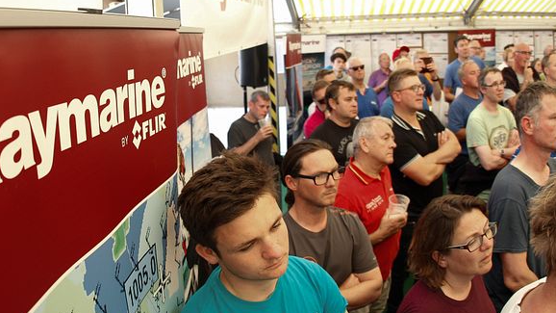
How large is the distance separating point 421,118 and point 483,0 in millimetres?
9151

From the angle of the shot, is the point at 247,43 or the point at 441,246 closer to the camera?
the point at 441,246

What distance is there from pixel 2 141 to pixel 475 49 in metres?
8.96

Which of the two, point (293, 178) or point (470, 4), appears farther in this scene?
point (470, 4)

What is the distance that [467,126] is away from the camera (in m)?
4.04

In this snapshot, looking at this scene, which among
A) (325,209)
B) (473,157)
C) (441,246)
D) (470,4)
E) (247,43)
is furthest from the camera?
(470,4)

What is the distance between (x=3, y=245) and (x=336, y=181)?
1.80m

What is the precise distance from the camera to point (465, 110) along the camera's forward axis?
4921 millimetres

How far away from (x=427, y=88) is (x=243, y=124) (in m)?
3.43

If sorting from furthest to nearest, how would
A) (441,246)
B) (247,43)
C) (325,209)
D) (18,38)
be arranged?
1. (247,43)
2. (325,209)
3. (441,246)
4. (18,38)

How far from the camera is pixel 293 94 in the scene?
669cm

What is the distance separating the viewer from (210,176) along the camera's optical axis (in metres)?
1.43

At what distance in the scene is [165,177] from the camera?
4.66ft

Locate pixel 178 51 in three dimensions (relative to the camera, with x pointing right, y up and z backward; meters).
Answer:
(-0.30, 0.32, -1.60)

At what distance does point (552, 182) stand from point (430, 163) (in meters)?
2.05

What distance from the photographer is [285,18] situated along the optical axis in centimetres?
1271

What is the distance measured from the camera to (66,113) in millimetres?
832

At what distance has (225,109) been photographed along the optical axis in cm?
1235

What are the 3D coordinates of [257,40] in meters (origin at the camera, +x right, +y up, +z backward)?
(-0.14, 0.79, -3.66)

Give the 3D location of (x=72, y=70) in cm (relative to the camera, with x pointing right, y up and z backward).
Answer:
(-33, 14, -85)

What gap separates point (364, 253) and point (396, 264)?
4.84ft

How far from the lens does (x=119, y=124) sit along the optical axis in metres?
1.06

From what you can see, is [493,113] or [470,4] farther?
[470,4]
